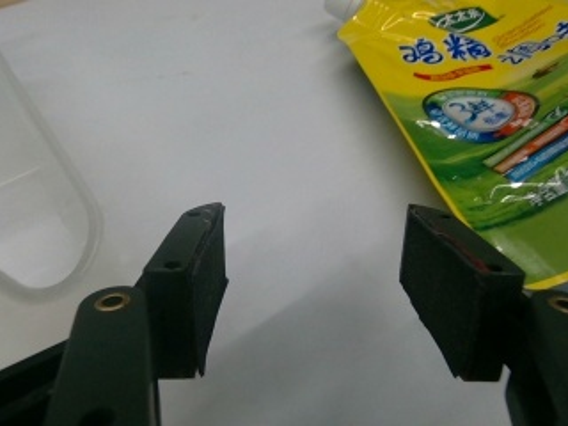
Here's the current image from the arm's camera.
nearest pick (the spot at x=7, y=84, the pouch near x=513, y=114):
pouch near x=513, y=114
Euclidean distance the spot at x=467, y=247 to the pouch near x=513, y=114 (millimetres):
98
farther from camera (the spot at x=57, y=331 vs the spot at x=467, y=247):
spot at x=57, y=331
